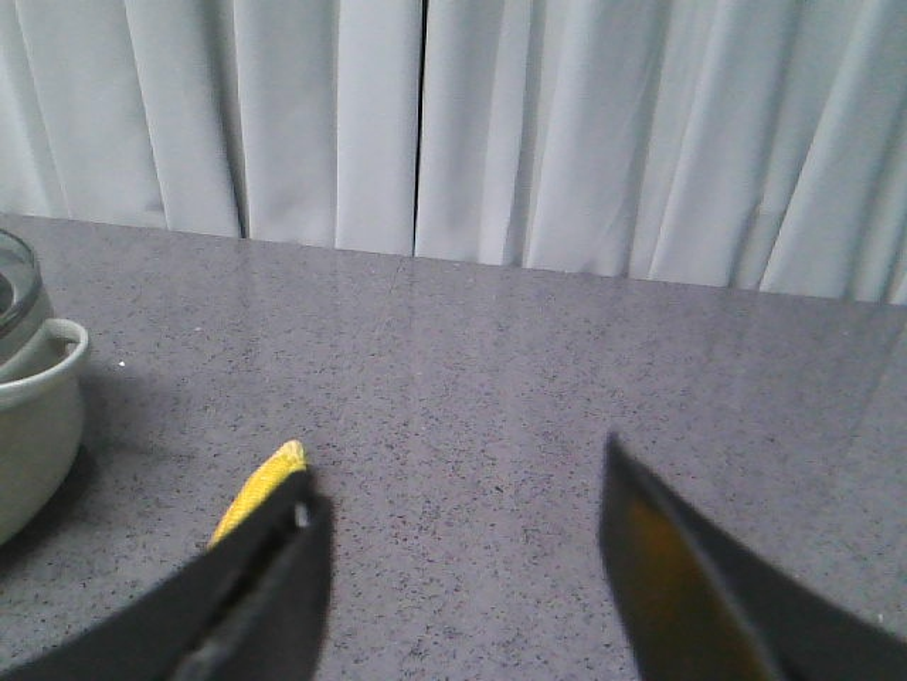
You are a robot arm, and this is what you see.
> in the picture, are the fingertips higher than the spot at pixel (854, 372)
No.
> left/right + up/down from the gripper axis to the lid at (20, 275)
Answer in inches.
The gripper should go 10.1 in to the left and 1.9 in down.
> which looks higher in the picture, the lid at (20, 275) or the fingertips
In the picture, the lid at (20, 275) appears higher than the fingertips.
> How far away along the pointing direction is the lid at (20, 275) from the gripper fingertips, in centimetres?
Approx. 29.6 cm.
